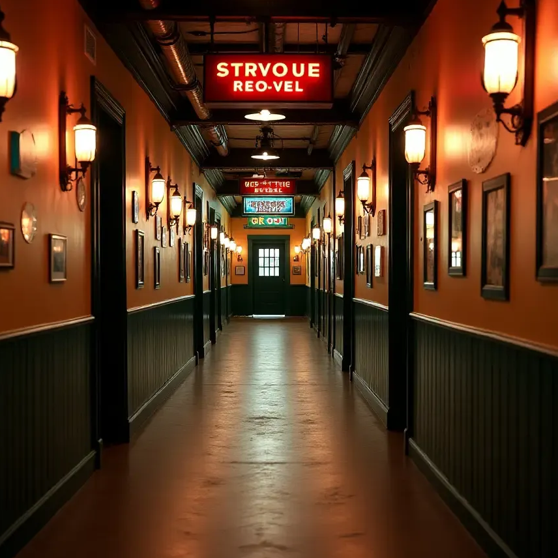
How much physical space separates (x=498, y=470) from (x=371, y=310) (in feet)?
15.7

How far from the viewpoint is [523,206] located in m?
3.60

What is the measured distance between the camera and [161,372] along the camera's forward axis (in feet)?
28.9

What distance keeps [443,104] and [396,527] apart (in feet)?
9.20

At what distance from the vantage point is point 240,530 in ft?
14.1

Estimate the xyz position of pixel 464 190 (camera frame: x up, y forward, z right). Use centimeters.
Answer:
(54, 465, 113)

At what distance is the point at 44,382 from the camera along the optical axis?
4.48 metres

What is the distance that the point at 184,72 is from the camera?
7.31 metres

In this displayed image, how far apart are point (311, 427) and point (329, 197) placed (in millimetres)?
7856

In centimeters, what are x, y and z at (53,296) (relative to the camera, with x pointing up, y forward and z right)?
(-11, 473, -141)

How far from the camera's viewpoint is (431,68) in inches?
220

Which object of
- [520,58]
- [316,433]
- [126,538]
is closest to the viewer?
[520,58]

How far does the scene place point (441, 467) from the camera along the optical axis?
5.06 m

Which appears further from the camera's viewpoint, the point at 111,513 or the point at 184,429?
the point at 184,429

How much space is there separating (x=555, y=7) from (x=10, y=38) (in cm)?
244

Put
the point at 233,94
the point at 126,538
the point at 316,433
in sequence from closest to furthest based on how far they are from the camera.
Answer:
the point at 126,538
the point at 233,94
the point at 316,433

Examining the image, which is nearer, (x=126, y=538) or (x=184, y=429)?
(x=126, y=538)

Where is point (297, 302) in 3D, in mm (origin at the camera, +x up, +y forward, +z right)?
(-795, 25419, 620)

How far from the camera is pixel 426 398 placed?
5.61 meters

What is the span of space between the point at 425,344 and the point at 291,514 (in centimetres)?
174

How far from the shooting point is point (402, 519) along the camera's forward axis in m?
4.53

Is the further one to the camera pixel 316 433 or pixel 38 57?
pixel 316 433

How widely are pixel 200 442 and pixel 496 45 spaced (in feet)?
14.1
